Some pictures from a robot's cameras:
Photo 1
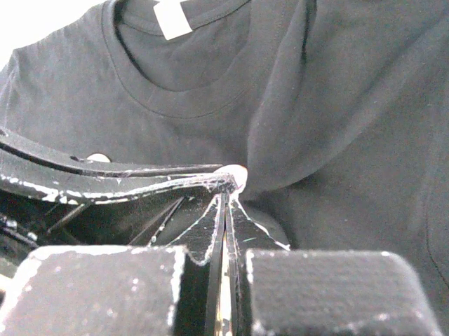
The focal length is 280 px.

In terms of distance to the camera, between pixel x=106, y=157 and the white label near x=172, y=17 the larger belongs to pixel x=106, y=157.
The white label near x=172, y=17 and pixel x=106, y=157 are 145 mm apart.
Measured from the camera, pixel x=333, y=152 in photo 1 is 179 mm away.
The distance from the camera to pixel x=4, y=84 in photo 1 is 350 mm.
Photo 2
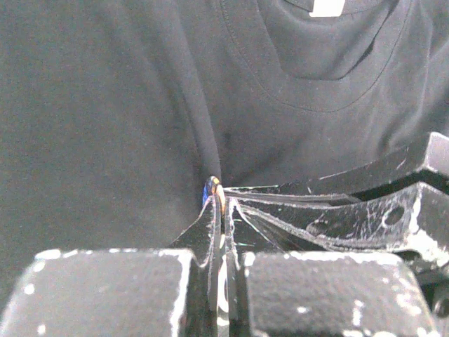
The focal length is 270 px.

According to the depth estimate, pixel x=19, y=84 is 133 mm from the camera.
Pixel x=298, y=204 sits 144 mm from the camera.
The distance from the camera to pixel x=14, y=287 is 144 mm.
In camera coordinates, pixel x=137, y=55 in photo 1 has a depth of 253 mm.
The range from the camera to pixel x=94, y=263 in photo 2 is 34 mm.
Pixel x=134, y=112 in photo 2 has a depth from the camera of 157 mm.
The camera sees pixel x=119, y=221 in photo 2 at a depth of 162 mm.
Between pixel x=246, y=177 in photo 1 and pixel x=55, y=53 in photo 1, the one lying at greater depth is pixel x=55, y=53 in photo 1.
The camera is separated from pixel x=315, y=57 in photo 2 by 203 mm.
